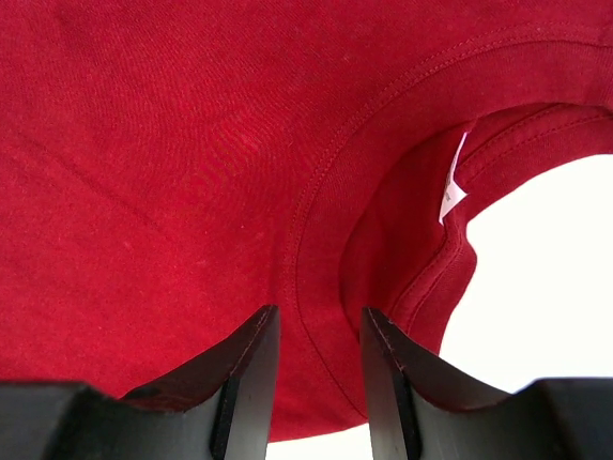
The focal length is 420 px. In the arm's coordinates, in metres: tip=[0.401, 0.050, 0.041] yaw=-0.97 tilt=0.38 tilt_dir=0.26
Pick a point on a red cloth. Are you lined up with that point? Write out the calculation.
Red cloth: at (197, 163)
Going straight down, the gripper lands at: (310, 273)
Gap right in the image ≈ -0.039 m
Gap up in the image ≈ 0.047 m
Image right, in the arm's axes = (cos(yaw), sin(yaw)) = (cos(-0.97), sin(-0.97)) = (0.565, -0.825)
Image up, in the arm's axes = (-sin(yaw), cos(yaw)) = (0.825, 0.565)
Move = gap right × image right + gap up × image up = -0.039 × (0.565, -0.825) + 0.047 × (0.825, 0.565) = (0.017, 0.059) m
Goal = tip + move = (0.401, 0.050) + (0.017, 0.059) = (0.418, 0.109) m
Length of the move = √(0.017² + 0.059²) = 0.061 m
Lined up (within 0.02 m)? 0.061 ≥ 0.02, so no
